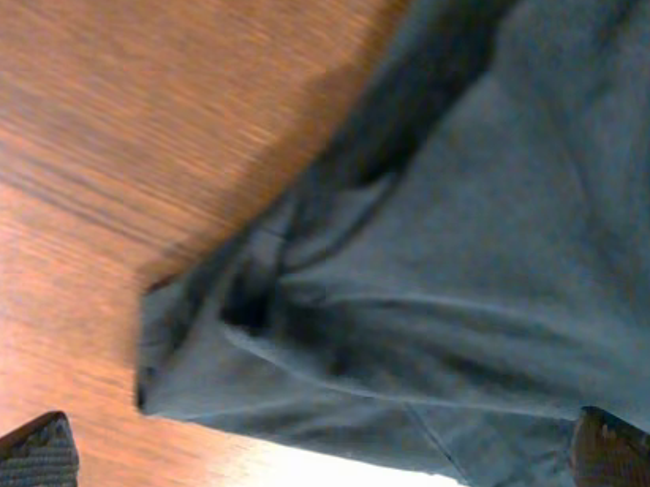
- Does the TCP fall short of the dark cloth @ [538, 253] after 300 millimeters along its heading?
[A] No
[B] Yes
- A
- am I lined up on the dark cloth to within 41 millimeters
[A] No
[B] Yes
- A
